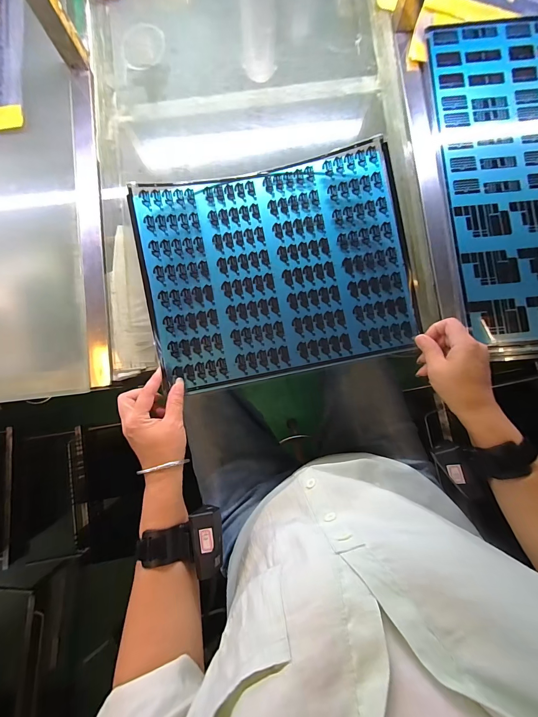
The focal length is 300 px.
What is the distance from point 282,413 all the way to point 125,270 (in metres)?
0.82

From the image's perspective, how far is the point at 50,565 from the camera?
96.8cm

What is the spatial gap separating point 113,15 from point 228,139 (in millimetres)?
288

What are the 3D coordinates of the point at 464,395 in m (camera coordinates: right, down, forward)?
(0.234, 0.045, 0.364)

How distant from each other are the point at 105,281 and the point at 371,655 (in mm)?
486

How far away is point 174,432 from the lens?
37.6 cm

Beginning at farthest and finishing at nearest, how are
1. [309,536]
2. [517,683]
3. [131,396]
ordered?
1. [131,396]
2. [309,536]
3. [517,683]

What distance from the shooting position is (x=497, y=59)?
0.44 m

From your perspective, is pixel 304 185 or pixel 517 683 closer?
pixel 517 683

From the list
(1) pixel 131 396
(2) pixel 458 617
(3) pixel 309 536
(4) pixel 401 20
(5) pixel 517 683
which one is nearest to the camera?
(5) pixel 517 683

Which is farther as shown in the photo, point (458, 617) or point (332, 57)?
point (332, 57)

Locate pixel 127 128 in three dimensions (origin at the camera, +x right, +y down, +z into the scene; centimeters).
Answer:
(-21.6, -34.9, 46.0)

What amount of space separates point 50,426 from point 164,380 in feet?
3.09

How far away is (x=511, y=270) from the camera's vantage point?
0.42 m

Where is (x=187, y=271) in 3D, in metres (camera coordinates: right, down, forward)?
(-0.115, -0.124, 0.430)

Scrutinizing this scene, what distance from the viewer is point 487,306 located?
42.4 cm

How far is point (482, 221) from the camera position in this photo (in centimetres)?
43.3

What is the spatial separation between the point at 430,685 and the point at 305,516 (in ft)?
0.58

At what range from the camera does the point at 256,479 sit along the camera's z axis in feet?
1.68

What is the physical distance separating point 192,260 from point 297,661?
427 millimetres

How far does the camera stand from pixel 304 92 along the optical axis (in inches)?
18.04

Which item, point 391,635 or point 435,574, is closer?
point 391,635

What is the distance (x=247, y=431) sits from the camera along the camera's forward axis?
1.823 feet
